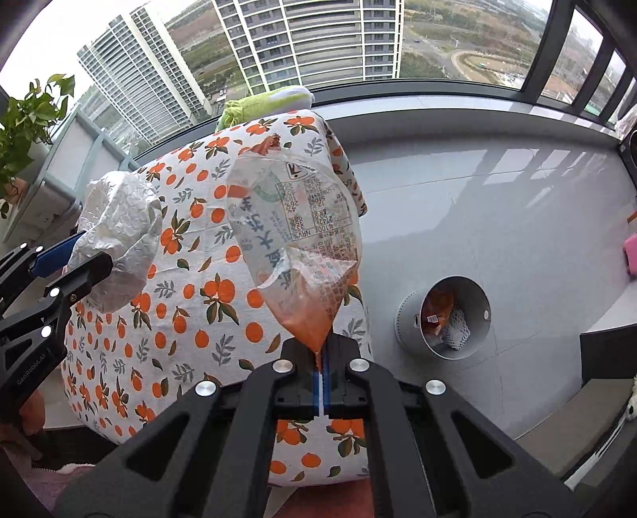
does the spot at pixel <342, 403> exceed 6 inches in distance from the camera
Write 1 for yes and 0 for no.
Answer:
0
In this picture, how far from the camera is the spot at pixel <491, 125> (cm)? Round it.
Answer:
About 98 centimetres
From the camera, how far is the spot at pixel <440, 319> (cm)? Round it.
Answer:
About 66 centimetres
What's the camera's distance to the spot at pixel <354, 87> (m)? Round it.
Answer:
About 0.94 metres
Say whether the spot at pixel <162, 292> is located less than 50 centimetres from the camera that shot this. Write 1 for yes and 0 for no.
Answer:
1
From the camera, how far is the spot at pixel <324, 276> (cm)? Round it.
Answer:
About 9 centimetres
